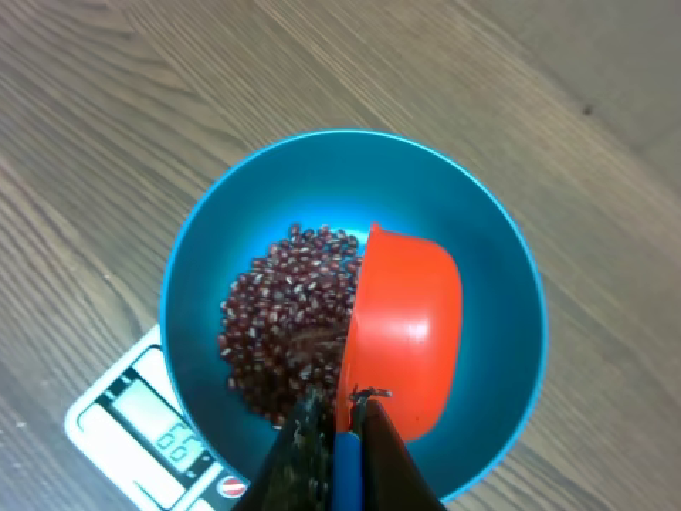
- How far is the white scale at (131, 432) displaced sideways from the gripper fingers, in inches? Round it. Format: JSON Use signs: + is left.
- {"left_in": 5}
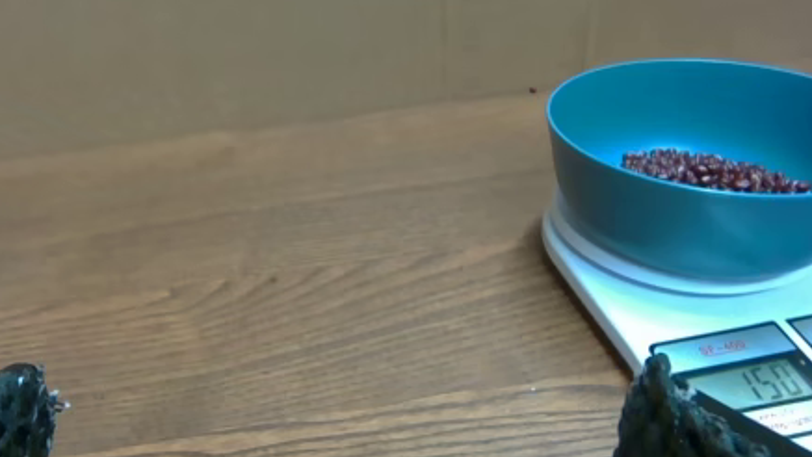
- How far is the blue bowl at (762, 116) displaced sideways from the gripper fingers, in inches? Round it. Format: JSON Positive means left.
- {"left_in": -10}
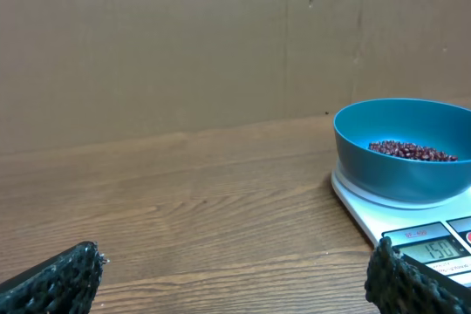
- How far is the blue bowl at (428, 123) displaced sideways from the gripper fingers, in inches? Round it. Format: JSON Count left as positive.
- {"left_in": -10}
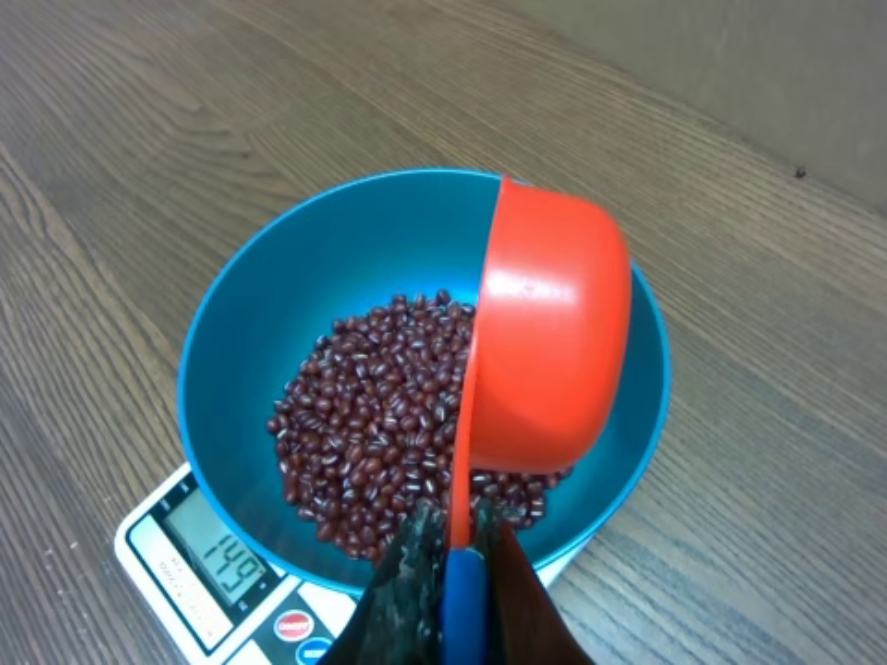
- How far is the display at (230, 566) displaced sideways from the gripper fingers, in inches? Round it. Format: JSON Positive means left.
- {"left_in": 4}
